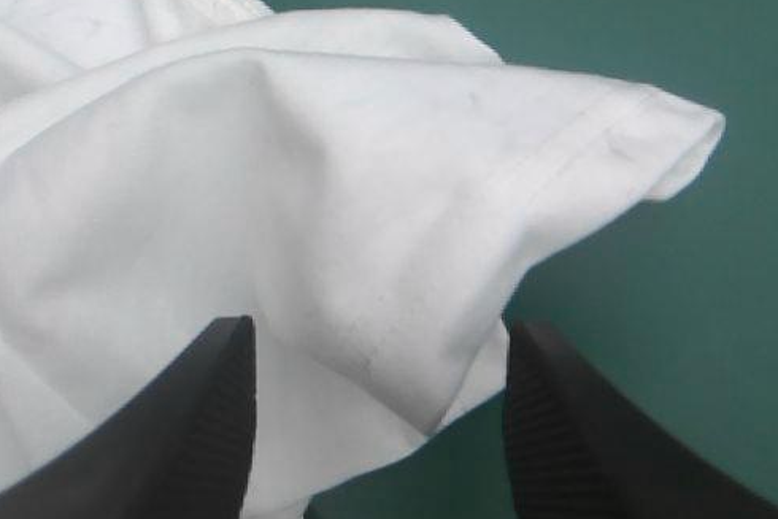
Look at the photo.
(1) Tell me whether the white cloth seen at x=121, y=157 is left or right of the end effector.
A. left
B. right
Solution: A.
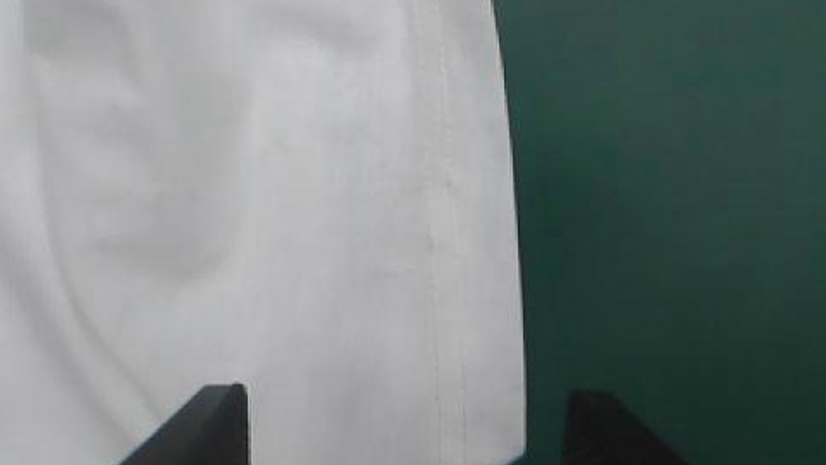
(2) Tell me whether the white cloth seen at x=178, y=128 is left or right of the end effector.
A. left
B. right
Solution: A.
